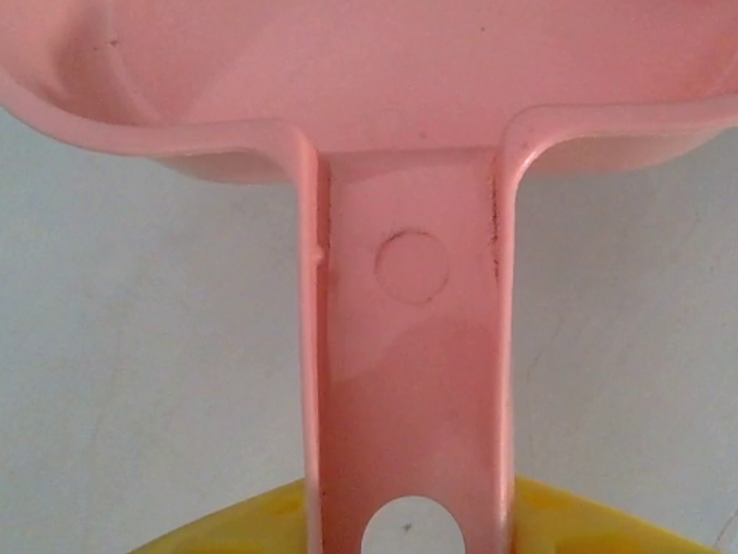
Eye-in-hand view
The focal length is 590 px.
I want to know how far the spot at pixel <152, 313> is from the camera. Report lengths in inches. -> ~8.5 inches
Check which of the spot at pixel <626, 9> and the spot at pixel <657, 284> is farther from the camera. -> the spot at pixel <657, 284>
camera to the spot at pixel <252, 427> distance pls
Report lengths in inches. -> ~7.8 inches
